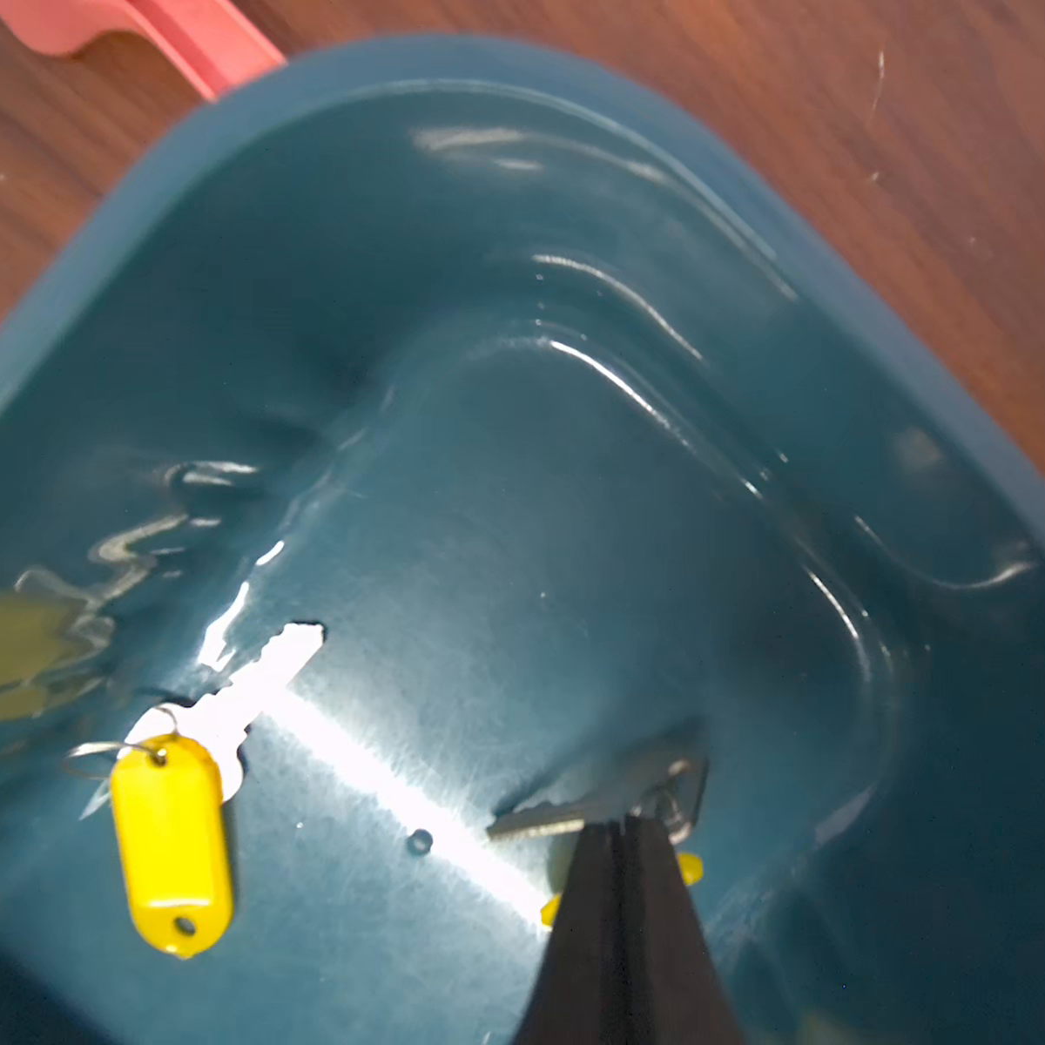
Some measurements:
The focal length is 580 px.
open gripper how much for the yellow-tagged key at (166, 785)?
2.2 centimeters
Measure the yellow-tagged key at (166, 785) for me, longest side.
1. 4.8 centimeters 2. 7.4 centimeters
1.
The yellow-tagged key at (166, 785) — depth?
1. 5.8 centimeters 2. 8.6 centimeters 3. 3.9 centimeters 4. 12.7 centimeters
4.
